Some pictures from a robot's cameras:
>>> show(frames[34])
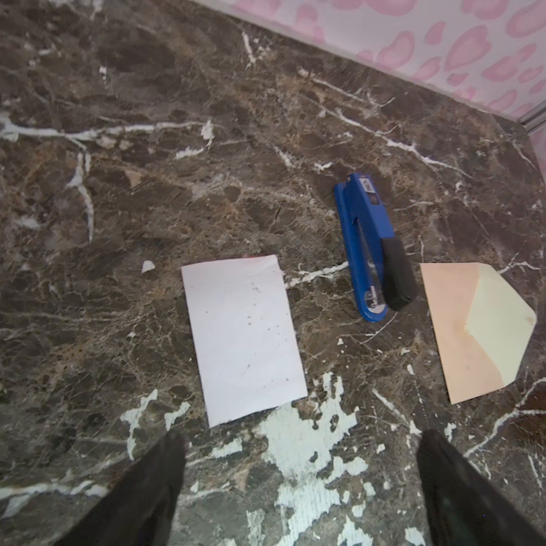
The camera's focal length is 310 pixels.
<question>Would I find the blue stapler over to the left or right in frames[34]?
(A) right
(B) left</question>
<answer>A</answer>
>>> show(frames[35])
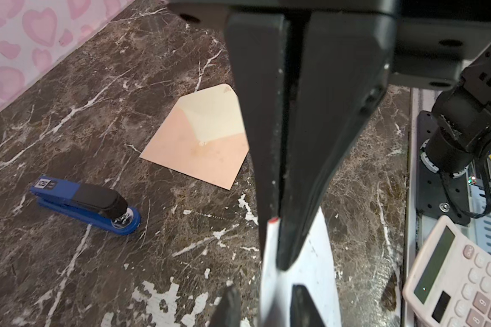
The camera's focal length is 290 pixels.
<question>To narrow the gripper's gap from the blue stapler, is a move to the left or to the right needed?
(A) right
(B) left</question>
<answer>B</answer>
